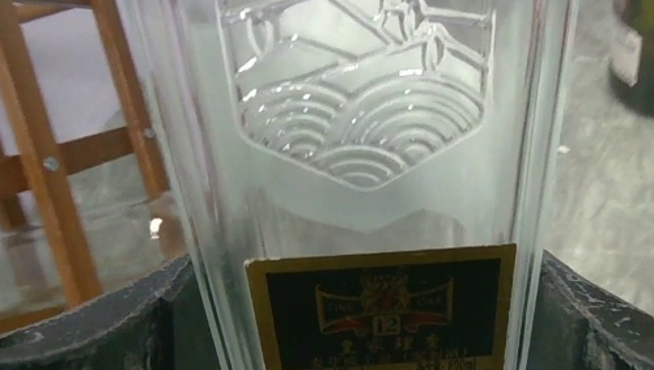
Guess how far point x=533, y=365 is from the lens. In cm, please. 11.0 cm
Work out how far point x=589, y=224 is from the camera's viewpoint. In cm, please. 35.7 cm
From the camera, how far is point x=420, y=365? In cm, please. 10.0 cm
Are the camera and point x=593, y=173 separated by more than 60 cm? no
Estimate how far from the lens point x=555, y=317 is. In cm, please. 9.5 cm
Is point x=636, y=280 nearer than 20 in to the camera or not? yes
